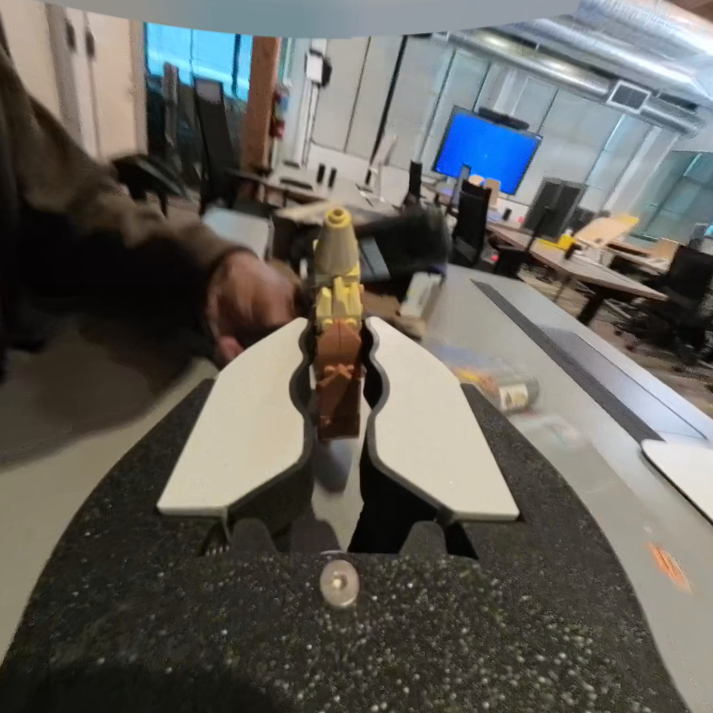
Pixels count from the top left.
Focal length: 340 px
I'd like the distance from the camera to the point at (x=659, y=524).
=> about 0.29 meters
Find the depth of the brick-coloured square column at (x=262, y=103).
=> about 2.40 meters
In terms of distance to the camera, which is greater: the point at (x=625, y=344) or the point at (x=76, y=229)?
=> the point at (x=625, y=344)
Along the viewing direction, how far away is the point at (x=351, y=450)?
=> about 0.26 meters
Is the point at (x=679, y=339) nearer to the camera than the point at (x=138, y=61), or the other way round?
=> the point at (x=138, y=61)
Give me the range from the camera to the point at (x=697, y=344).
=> about 3.50 meters
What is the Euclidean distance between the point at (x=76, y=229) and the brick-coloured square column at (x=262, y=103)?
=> about 2.80 meters
